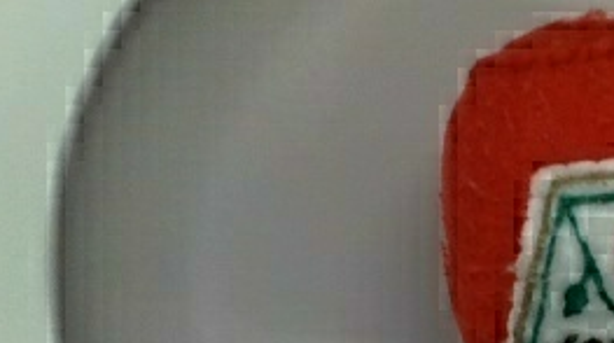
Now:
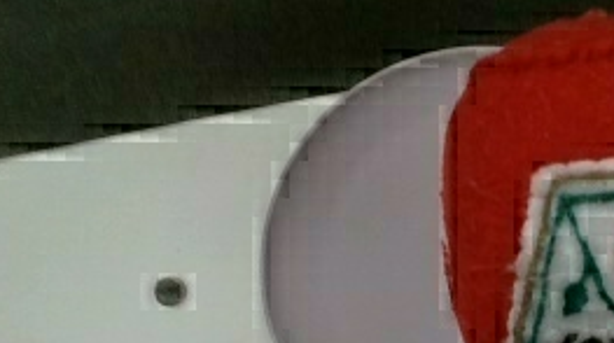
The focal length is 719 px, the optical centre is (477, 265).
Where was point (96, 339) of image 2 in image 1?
out of view
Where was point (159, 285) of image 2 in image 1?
out of view
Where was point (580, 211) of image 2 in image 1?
moved
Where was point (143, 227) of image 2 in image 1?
out of view
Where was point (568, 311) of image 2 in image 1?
moved
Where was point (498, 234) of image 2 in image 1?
moved
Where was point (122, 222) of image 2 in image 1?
out of view
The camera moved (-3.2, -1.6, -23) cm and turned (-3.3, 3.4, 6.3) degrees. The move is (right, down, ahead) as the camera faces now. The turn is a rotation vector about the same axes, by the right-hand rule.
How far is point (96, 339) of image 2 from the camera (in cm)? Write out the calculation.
In image 1: out of view, so can't triangulate
Depth by eye ≈ 39.5 cm
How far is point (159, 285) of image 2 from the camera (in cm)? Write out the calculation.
In image 1: out of view, so can't triangulate
Depth by eye ≈ 39.5 cm
